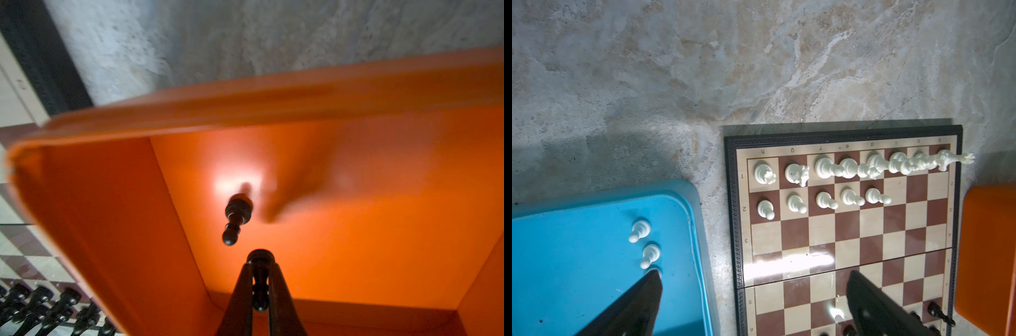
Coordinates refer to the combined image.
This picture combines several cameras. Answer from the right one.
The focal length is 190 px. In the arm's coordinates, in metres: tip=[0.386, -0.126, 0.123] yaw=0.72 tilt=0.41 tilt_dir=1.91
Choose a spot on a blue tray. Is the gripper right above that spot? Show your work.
Blue tray: pixel (556, 260)
Where the gripper would land: (735, 214)
Offset right in the image ~ -0.166 m
Offset up in the image ~ -0.035 m
Image right, in the arm's axes = (cos(yaw), sin(yaw)) = (cos(0.72), sin(0.72)) = (0.752, 0.659)
Image up, in the arm's axes = (-sin(yaw), cos(yaw)) = (-0.659, 0.752)
Move = offset right * image right + offset up * image up = -0.166 * (0.752, 0.659) + (-0.035) * (-0.659, 0.752) = (-0.102, -0.136) m
Target = tip + move = (0.386, -0.126) + (-0.102, -0.136) = (0.284, -0.262) m
Length of the move = sqrt((-0.102)**2 + (-0.136)**2) = 0.170 m
Lined up (within 0.02 m)? 0.170 >= 0.02, so no
